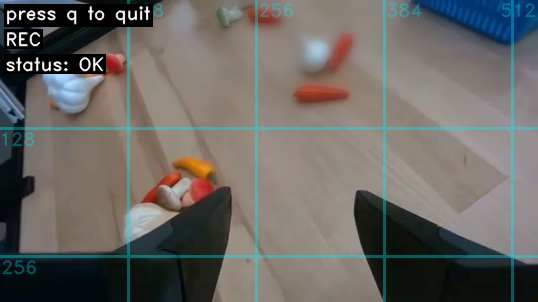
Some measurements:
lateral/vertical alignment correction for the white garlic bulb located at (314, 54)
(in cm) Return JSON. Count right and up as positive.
{"right_cm": 3.7, "up_cm": 5.1}
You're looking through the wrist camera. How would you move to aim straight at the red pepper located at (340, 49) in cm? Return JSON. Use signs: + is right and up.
{"right_cm": 6.8, "up_cm": 5.7}
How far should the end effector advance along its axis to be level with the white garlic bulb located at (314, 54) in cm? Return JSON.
{"value_cm": 21.4}
